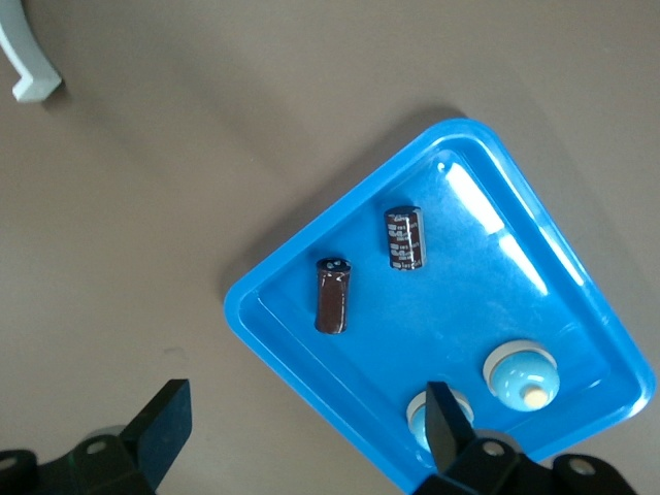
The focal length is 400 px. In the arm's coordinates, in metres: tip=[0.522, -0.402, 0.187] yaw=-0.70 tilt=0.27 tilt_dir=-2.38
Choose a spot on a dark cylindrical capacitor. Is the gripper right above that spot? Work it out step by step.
Dark cylindrical capacitor: pixel (333, 270)
Where the gripper would land: (327, 246)
Gap right in the image: about 0.005 m
Gap up in the image: about -0.011 m
Image right, in the arm's axes = (cos(yaw), sin(yaw)) = (cos(-0.70), sin(-0.70)) = (0.765, -0.644)
Image up, in the arm's axes = (-sin(yaw), cos(yaw)) = (0.644, 0.765)
Move = gap right * image right + gap up * image up = 0.005 * (0.765, -0.644) + (-0.011) * (0.644, 0.765) = (-0.003, -0.012) m
Goal = tip + move = (0.522, -0.402) + (-0.003, -0.012) = (0.519, -0.414) m
Distance to move = sqrt((-0.003)^2 + (-0.012)^2) = 0.012 m
Lined up (within 0.02 m)? 0.012 < 0.02, so yes
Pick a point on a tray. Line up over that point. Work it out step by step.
Tray: pixel (500, 278)
Where the gripper would land: (327, 246)
Gap right in the image: about 0.150 m
Gap up in the image: about -0.031 m
Image right, in the arm's axes = (cos(yaw), sin(yaw)) = (cos(-0.70), sin(-0.70)) = (0.765, -0.644)
Image up, in the arm's axes = (-sin(yaw), cos(yaw)) = (0.644, 0.765)
Move = gap right * image right + gap up * image up = 0.150 * (0.765, -0.644) + (-0.031) * (0.644, 0.765) = (0.095, -0.120) m
Goal = tip + move = (0.522, -0.402) + (0.095, -0.120) = (0.617, -0.522) m
Distance to move = sqrt(0.095^2 + (-0.120)^2) = 0.153 m
Lined up before the move (within 0.02 m)? 0.153 >= 0.02, so no
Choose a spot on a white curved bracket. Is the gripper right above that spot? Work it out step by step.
White curved bracket: pixel (39, 79)
Where the gripper would land: (327, 246)
Gap right in the image: about -0.201 m
Gap up in the image: about 0.135 m
Image right, in the arm's axes = (cos(yaw), sin(yaw)) = (cos(-0.70), sin(-0.70)) = (0.765, -0.644)
Image up, in the arm's axes = (-sin(yaw), cos(yaw)) = (0.644, 0.765)
Move = gap right * image right + gap up * image up = -0.201 * (0.765, -0.644) + 0.135 * (0.644, 0.765) = (-0.067, 0.233) m
Goal = tip + move = (0.522, -0.402) + (-0.067, 0.233) = (0.455, -0.169) m
Distance to move = sqrt((-0.067)^2 + 0.233^2) = 0.242 m
Lined up (within 0.02 m)? 0.242 >= 0.02, so no
